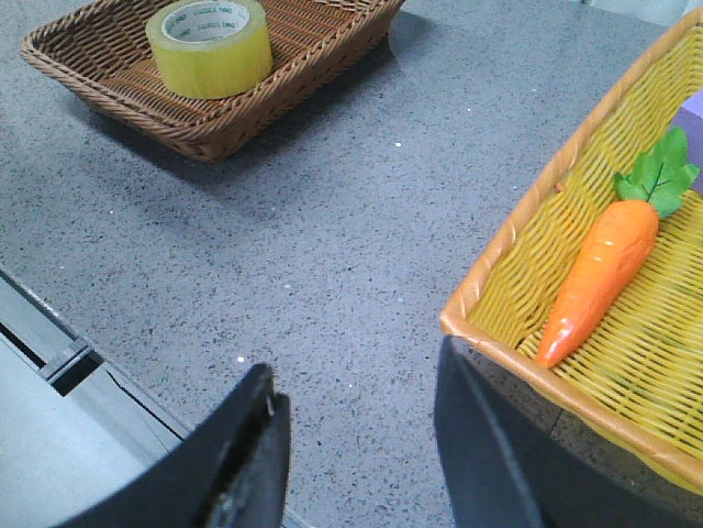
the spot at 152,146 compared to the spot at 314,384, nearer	The spot at 314,384.
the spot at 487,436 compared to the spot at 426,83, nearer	The spot at 487,436.
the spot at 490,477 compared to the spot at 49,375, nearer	The spot at 490,477.
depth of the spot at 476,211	426 millimetres.
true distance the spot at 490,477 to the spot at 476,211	364 millimetres.
